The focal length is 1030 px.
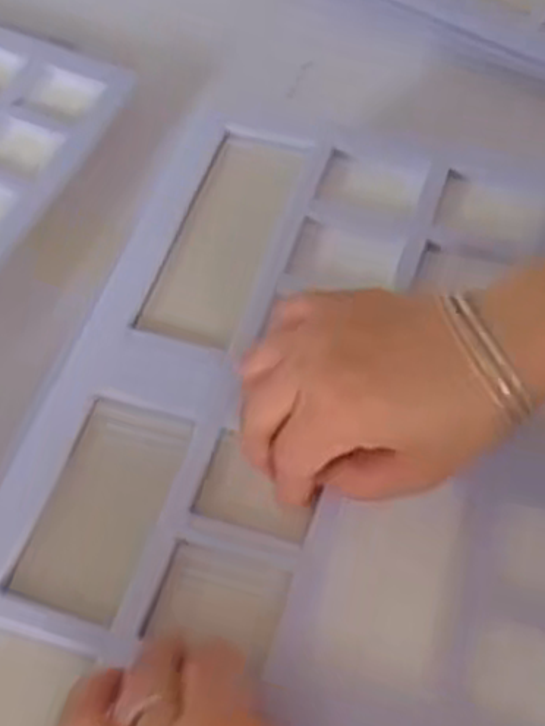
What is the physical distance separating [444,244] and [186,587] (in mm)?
211

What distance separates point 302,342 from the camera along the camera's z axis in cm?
42.0

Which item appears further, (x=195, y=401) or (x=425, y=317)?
(x=195, y=401)

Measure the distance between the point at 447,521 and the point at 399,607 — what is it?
0.04 m

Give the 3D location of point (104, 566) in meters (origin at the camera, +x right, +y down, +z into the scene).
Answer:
(-0.071, 0.085, 0.456)

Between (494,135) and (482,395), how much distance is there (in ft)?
1.17

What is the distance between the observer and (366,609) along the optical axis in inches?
16.92

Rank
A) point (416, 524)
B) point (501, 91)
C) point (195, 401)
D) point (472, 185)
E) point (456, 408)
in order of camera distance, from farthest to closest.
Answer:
point (501, 91), point (472, 185), point (195, 401), point (416, 524), point (456, 408)

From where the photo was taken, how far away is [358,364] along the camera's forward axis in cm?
39.2

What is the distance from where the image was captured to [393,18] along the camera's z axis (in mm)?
701

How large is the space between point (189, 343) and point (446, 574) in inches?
6.49

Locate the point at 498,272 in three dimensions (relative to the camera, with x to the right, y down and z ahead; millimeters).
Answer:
(115, -46, 516)

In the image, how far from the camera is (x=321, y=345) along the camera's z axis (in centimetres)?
40.5

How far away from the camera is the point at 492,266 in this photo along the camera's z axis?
518mm

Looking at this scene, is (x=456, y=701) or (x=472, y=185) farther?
(x=472, y=185)

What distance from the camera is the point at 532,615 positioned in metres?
0.43

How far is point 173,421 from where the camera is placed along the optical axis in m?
0.49

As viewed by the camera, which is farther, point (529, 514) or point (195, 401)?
point (195, 401)

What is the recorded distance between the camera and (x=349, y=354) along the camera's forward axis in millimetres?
396

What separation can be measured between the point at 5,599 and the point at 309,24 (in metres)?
0.46

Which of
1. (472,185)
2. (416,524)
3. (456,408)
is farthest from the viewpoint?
(472,185)

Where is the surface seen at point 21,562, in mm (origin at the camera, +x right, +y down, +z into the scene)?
(-108, 84, 463)

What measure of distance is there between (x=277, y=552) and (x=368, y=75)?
1.299 ft
